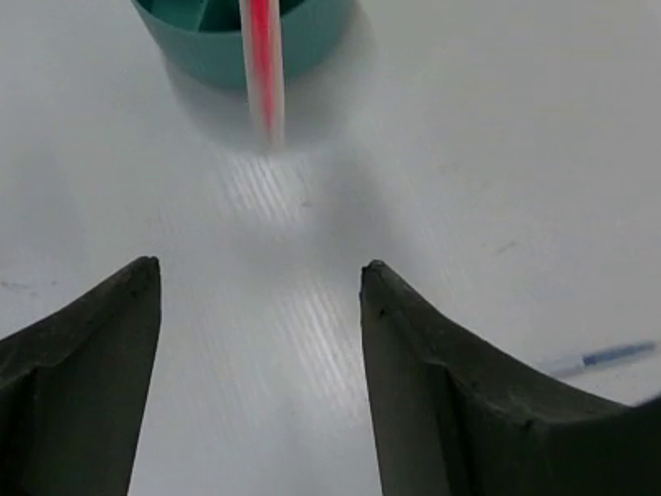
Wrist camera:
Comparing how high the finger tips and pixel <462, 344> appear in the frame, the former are higher.
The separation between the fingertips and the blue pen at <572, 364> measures 312 mm.
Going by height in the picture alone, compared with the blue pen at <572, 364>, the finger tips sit higher.
